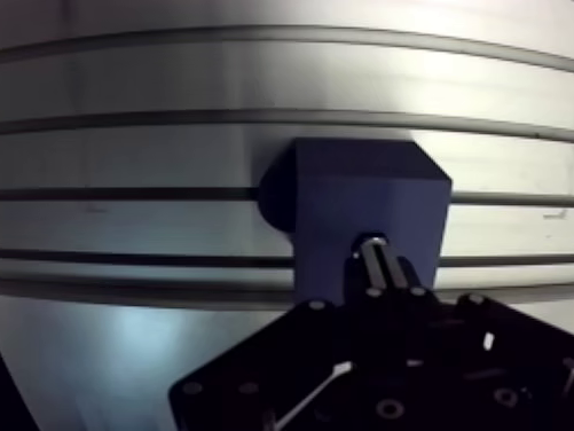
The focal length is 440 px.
As far as I can tell, the table at pixel [158, 149] is 26 cm from the camera.
The table at pixel [158, 149] and point [54, 297] sit about 15 cm from each other.
The distance from the camera to point [456, 249] is 29 cm.
Between point [116, 408] and point [341, 52], the more distant from the lens is point [116, 408].
Of point [54, 297] and point [229, 37], nearest the camera position is point [229, 37].
Point [461, 79] is at a depth of 24 cm.
